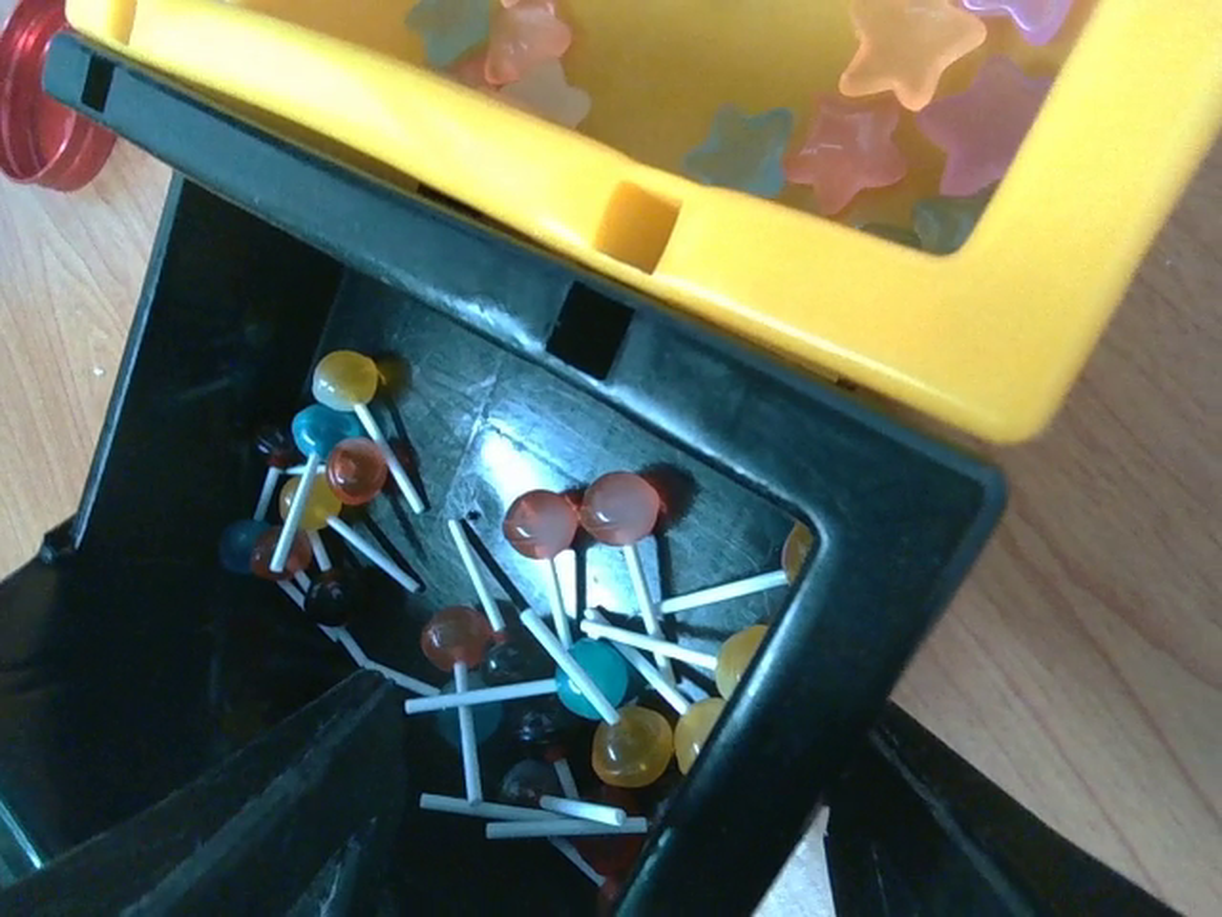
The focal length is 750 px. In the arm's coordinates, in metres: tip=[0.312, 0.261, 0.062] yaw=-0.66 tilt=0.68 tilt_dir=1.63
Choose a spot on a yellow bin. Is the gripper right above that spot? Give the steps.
Yellow bin: pixel (978, 335)
Spot straight below the gripper: (724, 664)
Error right in the picture ≈ 0.044 m
Error up in the picture ≈ 0.040 m
Picture right, in the arm's axes = (cos(yaw), sin(yaw)) = (cos(-0.66), sin(-0.66)) = (0.790, -0.613)
Picture up, in the arm's axes = (-sin(yaw), cos(yaw)) = (0.613, 0.790)
Move = error right × picture right + error up × picture up = 0.044 × (0.790, -0.613) + 0.040 × (0.613, 0.790) = (0.059, 0.005) m
Goal = tip + move = (0.312, 0.261) + (0.059, 0.005) = (0.371, 0.266) m
Distance to move = √(0.059² + 0.005²) = 0.059 m
Lined up (within 0.02 m)? 0.059 ≥ 0.02, so no
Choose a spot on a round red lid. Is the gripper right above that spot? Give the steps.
Round red lid: pixel (52, 148)
Spot straight below the gripper: (724, 664)
Error right in the picture ≈ -0.247 m
Error up in the picture ≈ 0.147 m
Picture right, in the arm's axes = (cos(yaw), sin(yaw)) = (cos(-0.66), sin(-0.66)) = (0.790, -0.613)
Picture up, in the arm's axes = (-sin(yaw), cos(yaw)) = (0.613, 0.790)
Move = error right × picture right + error up × picture up = -0.247 × (0.790, -0.613) + 0.147 × (0.613, 0.790) = (-0.105, 0.268) m
Goal = tip + move = (0.312, 0.261) + (-0.105, 0.268) = (0.207, 0.529) m
Distance to move = √((-0.105)² + 0.268²) = 0.288 m
Lined up (within 0.02 m)? 0.288 ≥ 0.02, so no
